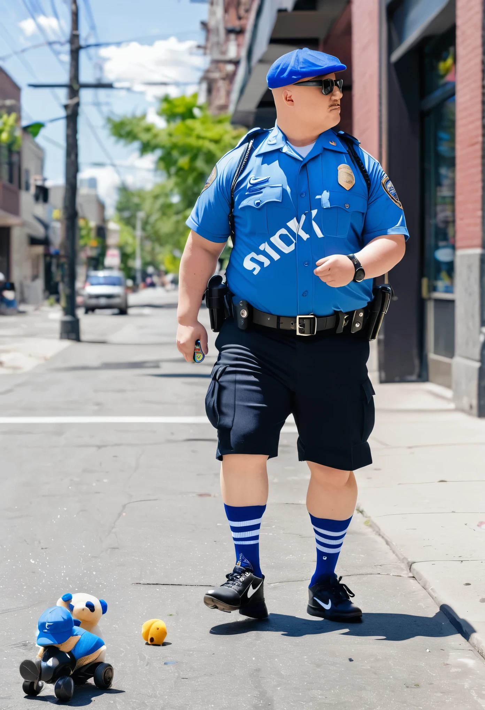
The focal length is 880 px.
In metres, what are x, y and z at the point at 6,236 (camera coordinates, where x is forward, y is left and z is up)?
(42.66, 11.48, 5.78)

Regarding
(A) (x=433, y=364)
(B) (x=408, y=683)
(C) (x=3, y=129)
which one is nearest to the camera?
(B) (x=408, y=683)

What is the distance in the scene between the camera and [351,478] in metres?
3.45

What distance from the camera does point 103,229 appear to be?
251ft

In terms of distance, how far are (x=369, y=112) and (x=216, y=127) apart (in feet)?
79.9

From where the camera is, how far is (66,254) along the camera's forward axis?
20.5 metres

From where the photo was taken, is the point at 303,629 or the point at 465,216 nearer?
the point at 303,629

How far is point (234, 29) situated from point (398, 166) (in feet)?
102

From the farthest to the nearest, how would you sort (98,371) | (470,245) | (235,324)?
1. (98,371)
2. (470,245)
3. (235,324)

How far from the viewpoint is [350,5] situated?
13742 millimetres

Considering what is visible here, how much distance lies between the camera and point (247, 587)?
10.8 feet

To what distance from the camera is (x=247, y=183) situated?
3297 mm

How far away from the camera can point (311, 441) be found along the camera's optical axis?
130 inches

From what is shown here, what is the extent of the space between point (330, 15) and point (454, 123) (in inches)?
213

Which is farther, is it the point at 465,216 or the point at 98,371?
the point at 98,371

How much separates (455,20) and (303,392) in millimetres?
7462

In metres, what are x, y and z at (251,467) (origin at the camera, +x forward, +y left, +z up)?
(3.33, -0.03, -0.43)

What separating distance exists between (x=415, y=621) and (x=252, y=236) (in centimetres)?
162

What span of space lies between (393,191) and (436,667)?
1.77 metres

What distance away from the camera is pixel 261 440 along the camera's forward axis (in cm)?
327

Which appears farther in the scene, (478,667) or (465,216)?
(465,216)

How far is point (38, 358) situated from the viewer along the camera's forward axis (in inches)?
587

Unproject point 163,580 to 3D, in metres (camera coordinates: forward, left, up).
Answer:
(3.86, 0.35, -1.00)
